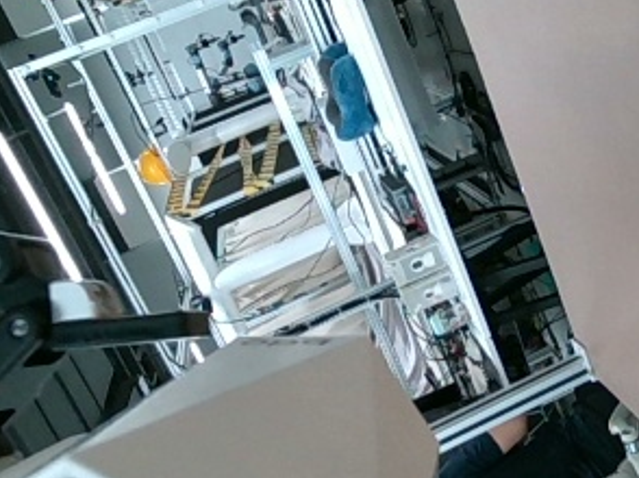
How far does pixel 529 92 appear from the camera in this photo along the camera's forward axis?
1.072 m

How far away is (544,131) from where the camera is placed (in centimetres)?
107.6

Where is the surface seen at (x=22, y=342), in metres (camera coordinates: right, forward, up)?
(-0.090, 0.281, -0.032)

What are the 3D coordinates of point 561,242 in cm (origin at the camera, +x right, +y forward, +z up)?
(35.9, 121.3, -0.5)

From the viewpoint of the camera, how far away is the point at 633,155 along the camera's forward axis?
82.1 cm

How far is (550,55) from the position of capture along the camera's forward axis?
0.932 meters

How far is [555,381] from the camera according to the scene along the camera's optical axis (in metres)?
1.383

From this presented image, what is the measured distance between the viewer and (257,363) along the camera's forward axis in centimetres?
21.6

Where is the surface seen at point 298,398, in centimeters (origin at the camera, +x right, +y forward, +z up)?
(-0.4, 19.5, -3.6)

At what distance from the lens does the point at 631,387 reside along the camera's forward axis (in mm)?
1180

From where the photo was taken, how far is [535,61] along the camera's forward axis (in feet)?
3.290

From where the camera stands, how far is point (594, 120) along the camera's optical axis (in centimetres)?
88.5
